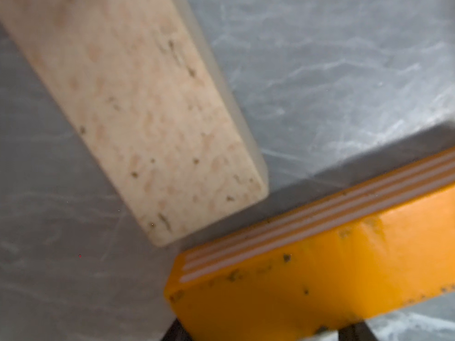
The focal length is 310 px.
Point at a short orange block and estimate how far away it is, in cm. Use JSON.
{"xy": [424, 230], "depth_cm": 7.0}
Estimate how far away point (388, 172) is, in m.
0.080
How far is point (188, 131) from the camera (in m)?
0.061
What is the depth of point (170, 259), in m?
0.088
